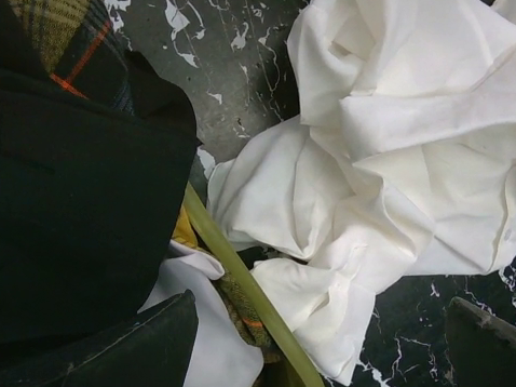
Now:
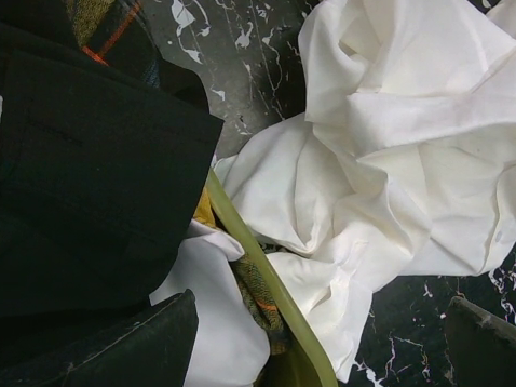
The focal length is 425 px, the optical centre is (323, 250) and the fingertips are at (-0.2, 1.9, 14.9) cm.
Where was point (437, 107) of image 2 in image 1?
[435, 108]
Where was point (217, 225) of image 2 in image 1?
[198, 243]
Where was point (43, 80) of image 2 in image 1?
[9, 112]
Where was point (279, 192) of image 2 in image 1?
[276, 197]
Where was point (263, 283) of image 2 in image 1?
[247, 301]
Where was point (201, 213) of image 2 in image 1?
[180, 233]
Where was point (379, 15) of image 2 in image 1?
[373, 13]
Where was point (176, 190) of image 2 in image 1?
[152, 213]
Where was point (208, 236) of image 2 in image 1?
[188, 257]
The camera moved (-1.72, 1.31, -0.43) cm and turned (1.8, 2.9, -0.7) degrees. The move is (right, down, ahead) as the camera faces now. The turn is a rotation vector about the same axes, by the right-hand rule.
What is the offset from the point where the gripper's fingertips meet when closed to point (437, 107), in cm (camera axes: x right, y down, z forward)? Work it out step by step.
In image 1: (435, 108)
Lens distortion: small
Corrected for the turn = (435, 108) rotated by (-1.8, -2.9, 0.7) degrees = (413, 126)
Parallax in x = 413 - 437 = -24 px
Pixels from centre = 413 - 323 = 90 px
Depth = (focal length × move right - pixels from centre × move ahead) / parallax = (425 × (-1.72) - 90 × (-0.43)) / (-24) = (-731 - (-38.7)) / (-24) = -692.3 / (-24) = 28.8 cm
Right of the camera = (x - centre x) × depth / focal length = (437 - 323) × 28.8 / 425 = 7.7 cm
Down from the camera = (y - centre y) × depth / focal length = (107 - 250) × 28.8 / 425 = -9.7 cm
From the fingertips = (right, down, depth) - fingertips = (7.7, -9.7, 28.8) - (-0.2, 1.9, 14.9) = (7.9, -11.6, 13.9) cm
Would closing now pinch that exact spot? no
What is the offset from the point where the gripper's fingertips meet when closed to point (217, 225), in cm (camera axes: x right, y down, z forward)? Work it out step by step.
In image 1: (198, 243)
Lens distortion: small
Corrected for the turn = (198, 243) rotated by (-1.8, -2.9, 0.7) degrees = (174, 255)
Parallax in x = 174 - 217 = -43 px
Pixels from centre = 174 - 323 = -149 px
Depth = (focal length × move right - pixels from centre × move ahead) / parallax = (425 × (-1.72) - (-149) × (-0.43)) / (-43) = (-731 - 64.07) / (-43) = -795.07 / (-43) = 18.5 cm
Right of the camera = (x - centre x) × depth / focal length = (217 - 323) × 18.5 / 425 = -4.6 cm
Down from the camera = (y - centre y) × depth / focal length = (225 - 250) × 18.5 / 425 = -1.1 cm
From the fingertips = (right, down, depth) - fingertips = (-4.6, -1.1, 18.5) - (-0.2, 1.9, 14.9) = (-4.4, -3.0, 3.6) cm
Would closing now pinch that exact spot? no
